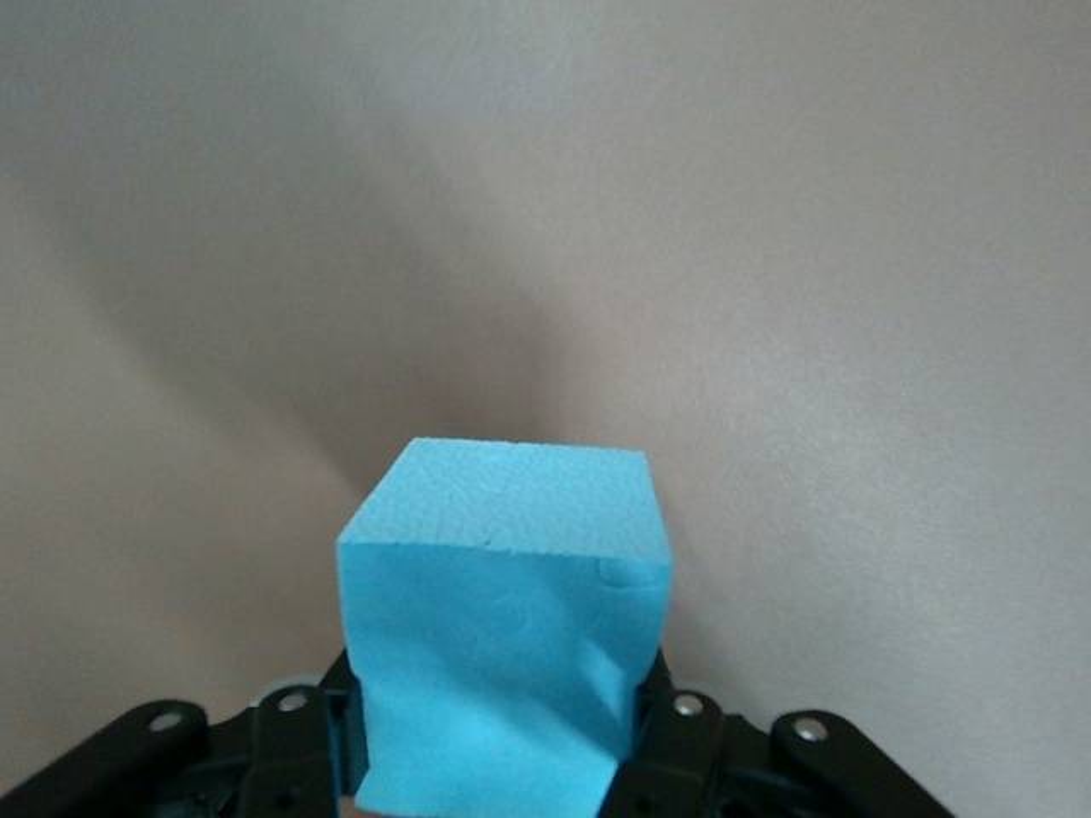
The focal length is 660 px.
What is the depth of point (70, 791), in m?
0.090
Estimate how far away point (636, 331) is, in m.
0.210
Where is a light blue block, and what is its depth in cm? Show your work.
Location: (505, 566)
Endpoints: (345, 627), (660, 627)
Span in the image = 660 − 345 = 315 px
Physical span ≈ 5.7 cm
Depth = focal length × physical span ÷ span in the image = 660 × 5.7 ÷ 315 = 11.9 cm
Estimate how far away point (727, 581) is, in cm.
23.2
